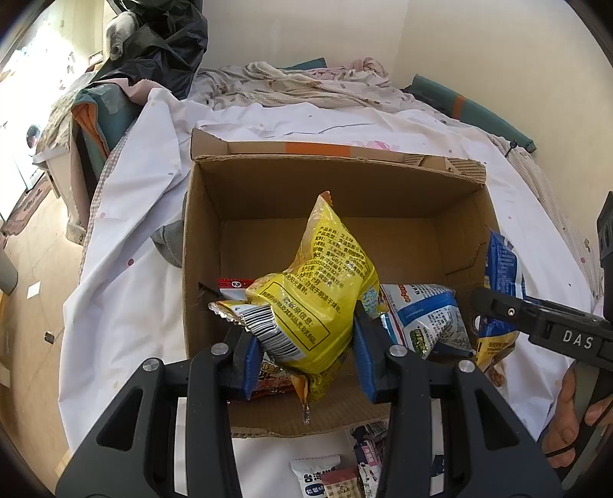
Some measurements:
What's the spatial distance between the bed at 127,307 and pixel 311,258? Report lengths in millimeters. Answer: 241mm
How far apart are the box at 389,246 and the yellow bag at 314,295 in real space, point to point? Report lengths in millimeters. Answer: 194mm
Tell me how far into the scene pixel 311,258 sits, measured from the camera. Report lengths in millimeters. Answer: 110mm
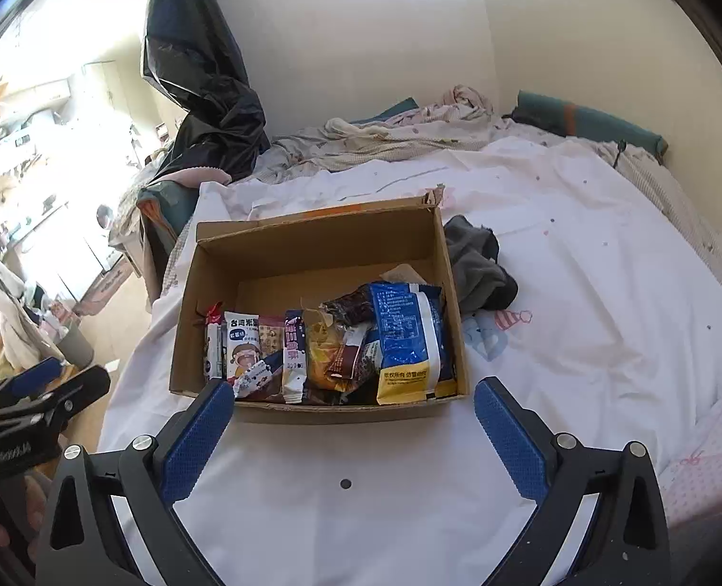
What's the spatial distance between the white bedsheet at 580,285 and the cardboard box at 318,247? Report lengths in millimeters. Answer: 359mm
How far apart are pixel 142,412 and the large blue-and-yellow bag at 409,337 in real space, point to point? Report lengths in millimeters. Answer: 383mm
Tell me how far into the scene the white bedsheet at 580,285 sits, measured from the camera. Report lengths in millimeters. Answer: 326mm
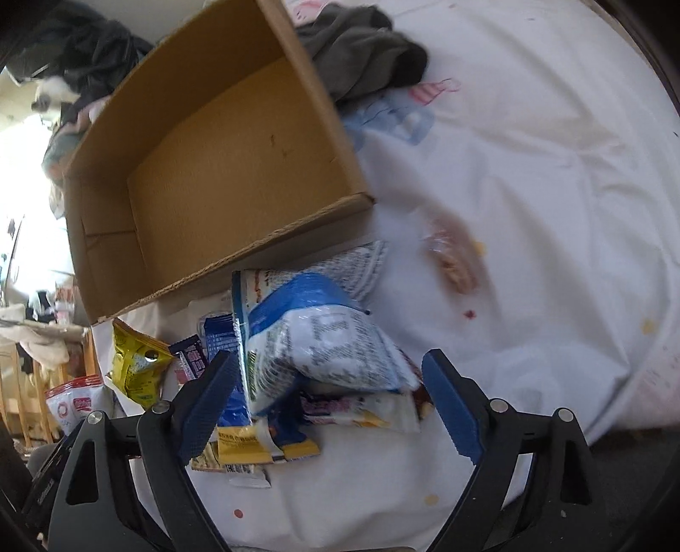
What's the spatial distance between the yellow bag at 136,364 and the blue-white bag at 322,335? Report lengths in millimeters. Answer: 224mm
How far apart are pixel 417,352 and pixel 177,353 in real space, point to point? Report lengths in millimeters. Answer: 186mm
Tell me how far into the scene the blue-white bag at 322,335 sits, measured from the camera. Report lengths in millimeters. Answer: 116mm
